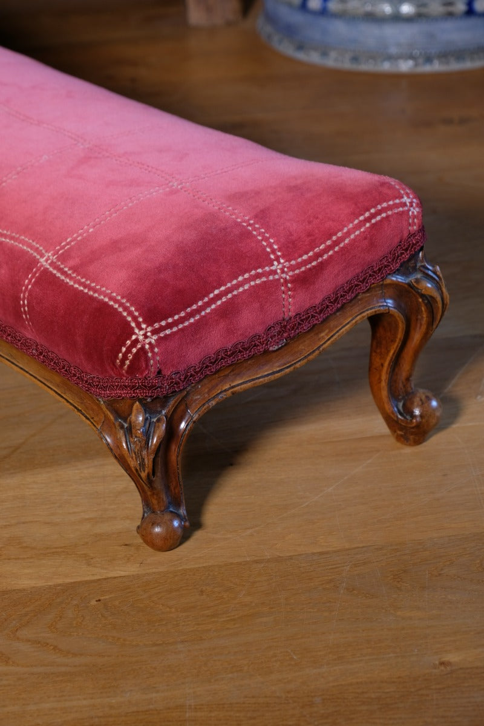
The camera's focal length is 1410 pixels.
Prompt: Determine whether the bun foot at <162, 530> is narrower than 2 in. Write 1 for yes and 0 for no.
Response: 1

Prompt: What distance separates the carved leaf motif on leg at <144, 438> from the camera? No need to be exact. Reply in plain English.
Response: Estimated at 36 in.

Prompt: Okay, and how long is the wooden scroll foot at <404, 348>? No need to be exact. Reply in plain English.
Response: I make the wooden scroll foot at <404, 348> about 5 in.

